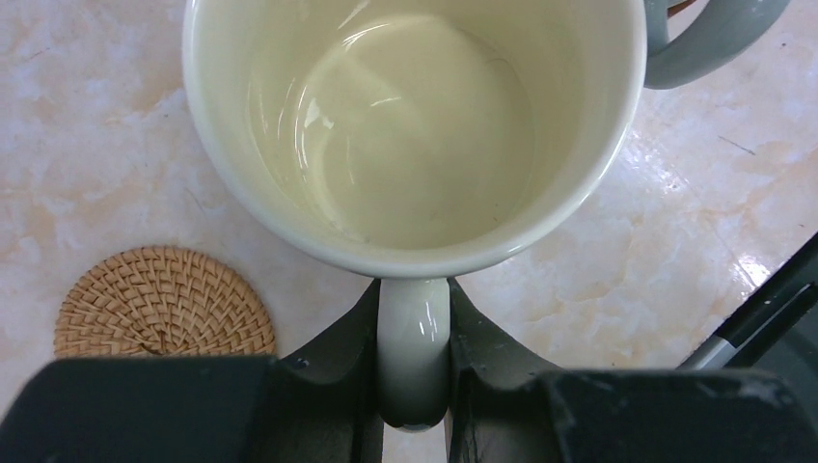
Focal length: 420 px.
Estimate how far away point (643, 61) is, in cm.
8.8
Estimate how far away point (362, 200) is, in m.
0.139
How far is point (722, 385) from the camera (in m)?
0.033
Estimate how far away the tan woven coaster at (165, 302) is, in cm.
19.2
